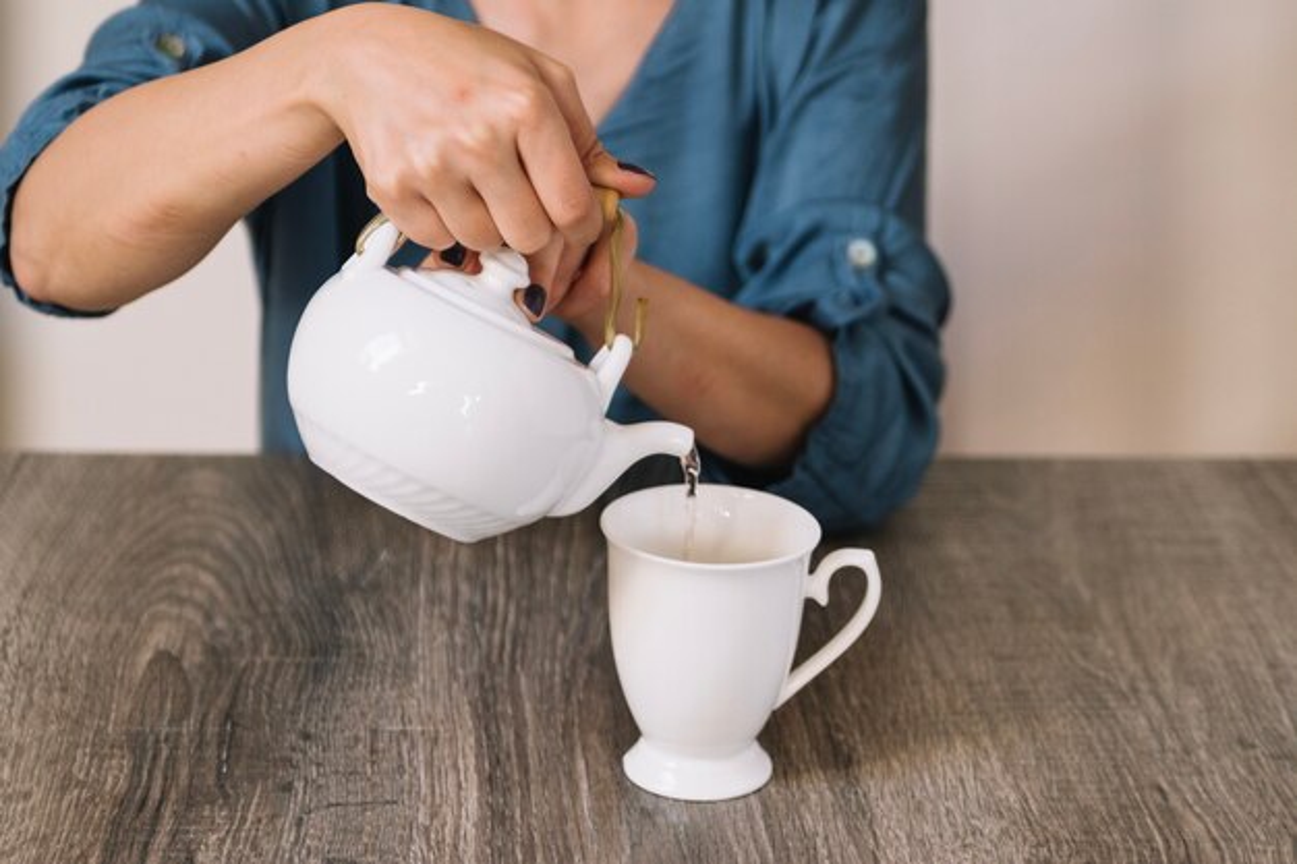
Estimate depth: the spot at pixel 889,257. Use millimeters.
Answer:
1383 millimeters
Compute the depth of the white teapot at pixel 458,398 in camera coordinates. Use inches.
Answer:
37.6 inches
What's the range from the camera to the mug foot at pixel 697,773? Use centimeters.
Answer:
104.2 centimeters
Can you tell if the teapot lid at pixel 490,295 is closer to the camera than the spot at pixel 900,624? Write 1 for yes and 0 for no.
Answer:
1
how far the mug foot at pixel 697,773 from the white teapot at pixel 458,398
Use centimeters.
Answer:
19.4 centimeters
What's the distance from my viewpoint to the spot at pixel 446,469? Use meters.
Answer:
0.965 meters
